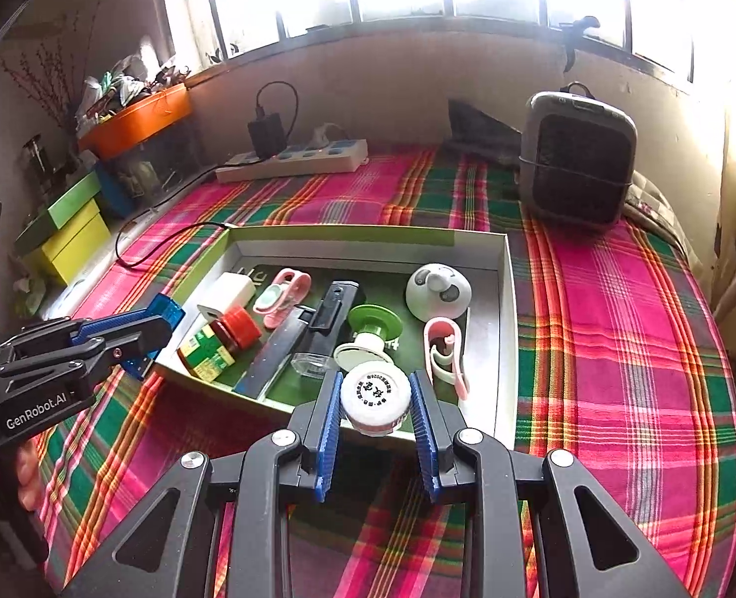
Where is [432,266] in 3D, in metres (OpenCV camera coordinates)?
(0.043, -0.022, 0.202)

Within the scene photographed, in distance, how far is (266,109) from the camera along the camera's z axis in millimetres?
461

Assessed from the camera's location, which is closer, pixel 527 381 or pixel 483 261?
pixel 527 381

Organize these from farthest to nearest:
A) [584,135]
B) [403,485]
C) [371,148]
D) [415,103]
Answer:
[371,148] → [415,103] → [584,135] → [403,485]

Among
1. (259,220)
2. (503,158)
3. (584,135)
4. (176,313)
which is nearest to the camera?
(176,313)

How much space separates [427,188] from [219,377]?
0.29 metres

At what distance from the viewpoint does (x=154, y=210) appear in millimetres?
458

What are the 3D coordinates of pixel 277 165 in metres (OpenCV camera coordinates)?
(-0.138, -0.202, 0.417)

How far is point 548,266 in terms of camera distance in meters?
0.22

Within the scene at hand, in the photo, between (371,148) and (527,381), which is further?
(371,148)

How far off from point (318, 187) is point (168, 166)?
0.39 m

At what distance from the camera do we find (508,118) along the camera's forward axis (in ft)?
1.17

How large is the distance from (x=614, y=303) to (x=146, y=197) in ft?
2.44

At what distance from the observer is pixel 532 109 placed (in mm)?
209

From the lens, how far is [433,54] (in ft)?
1.08

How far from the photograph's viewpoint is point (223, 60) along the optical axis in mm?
408

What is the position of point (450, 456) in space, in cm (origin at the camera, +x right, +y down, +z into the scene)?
(2.2, 4.3, 7.3)

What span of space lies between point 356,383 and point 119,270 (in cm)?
42.4

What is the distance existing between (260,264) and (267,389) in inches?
5.27

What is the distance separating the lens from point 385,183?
14.16 inches

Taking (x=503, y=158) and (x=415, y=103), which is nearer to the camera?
(x=503, y=158)

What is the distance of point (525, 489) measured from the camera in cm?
6.2
